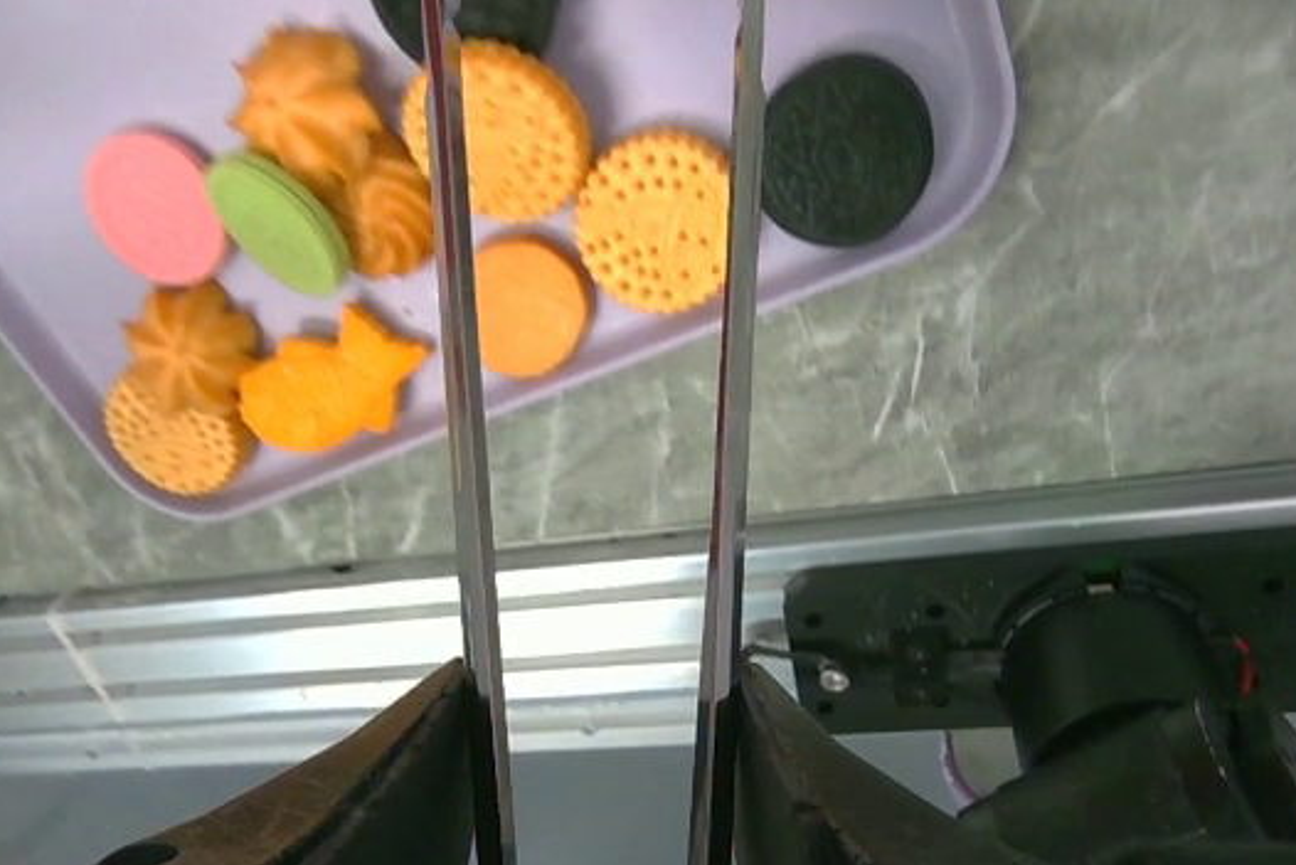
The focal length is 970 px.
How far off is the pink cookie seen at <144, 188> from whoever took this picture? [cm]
28.1
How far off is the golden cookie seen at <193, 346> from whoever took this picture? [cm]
29.6
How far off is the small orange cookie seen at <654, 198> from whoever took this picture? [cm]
25.6
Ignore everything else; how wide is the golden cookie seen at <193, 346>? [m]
0.038
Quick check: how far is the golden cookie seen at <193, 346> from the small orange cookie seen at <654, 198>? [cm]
15.0
